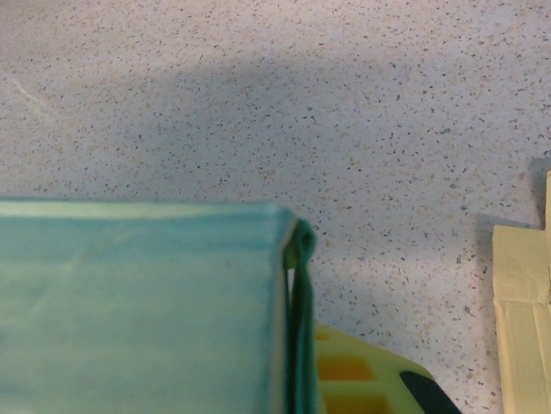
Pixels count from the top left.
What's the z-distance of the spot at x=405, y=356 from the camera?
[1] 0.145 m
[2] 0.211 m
2

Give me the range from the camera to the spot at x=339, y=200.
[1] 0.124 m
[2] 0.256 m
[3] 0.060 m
2

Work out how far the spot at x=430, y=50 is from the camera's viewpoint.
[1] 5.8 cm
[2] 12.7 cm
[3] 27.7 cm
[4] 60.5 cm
3

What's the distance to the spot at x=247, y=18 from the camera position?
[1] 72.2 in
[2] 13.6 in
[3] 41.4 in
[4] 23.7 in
2

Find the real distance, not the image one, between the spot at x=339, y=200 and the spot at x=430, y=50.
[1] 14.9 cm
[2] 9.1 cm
1

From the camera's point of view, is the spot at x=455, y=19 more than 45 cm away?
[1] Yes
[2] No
2

